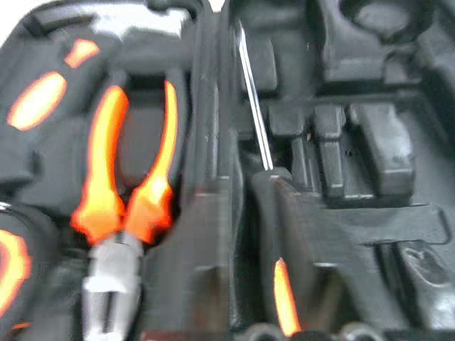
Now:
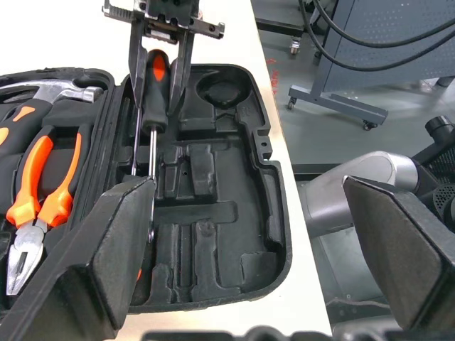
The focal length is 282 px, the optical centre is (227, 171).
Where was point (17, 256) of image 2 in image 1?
[98, 300]
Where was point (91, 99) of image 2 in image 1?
[178, 30]
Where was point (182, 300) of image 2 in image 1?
out of view
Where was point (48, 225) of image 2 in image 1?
[143, 243]
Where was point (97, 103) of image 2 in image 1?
[190, 36]
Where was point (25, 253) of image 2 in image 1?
[112, 294]
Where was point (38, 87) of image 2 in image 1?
[97, 15]
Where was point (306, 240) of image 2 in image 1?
out of view
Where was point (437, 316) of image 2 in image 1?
on the gripper
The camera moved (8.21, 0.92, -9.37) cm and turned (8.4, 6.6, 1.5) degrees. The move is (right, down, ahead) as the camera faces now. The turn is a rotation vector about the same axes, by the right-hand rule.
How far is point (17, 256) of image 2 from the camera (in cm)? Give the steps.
In image 1: (98, 300)
Lens distortion: small
Without the rotation = (98, 300) rotated by (-8.4, -6.6, -1.5) degrees = (47, 369)
Disparity in y = 369 − 256 = 113 px
Pixels from centre = 369 − 171 = 198 px
Depth = (focal length × move down − pixels from centre × move ahead) ÷ disparity = (282 × 0.92 − 198 × (-9.37)) ÷ 113 = (259.44 − (-1855.26)) ÷ 113 = 2114.7 ÷ 113 = 18.7 cm
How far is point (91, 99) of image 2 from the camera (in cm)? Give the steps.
In image 1: (178, 30)
Lens distortion: small
Without the rotation = (178, 30) rotated by (-8.4, -6.6, -1.5) degrees = (145, 77)
Disparity in x = 145 − 91 = 54 px
Pixels from centre = 145 − 227 = -82 px
Depth = (focal length × move right − pixels from centre × move ahead) ÷ disparity = (282 × 8.21 − (-82) × (-9.37)) ÷ 54 = (2315.22 − 768.34) ÷ 54 = 1546.88 ÷ 54 = 28.6 cm
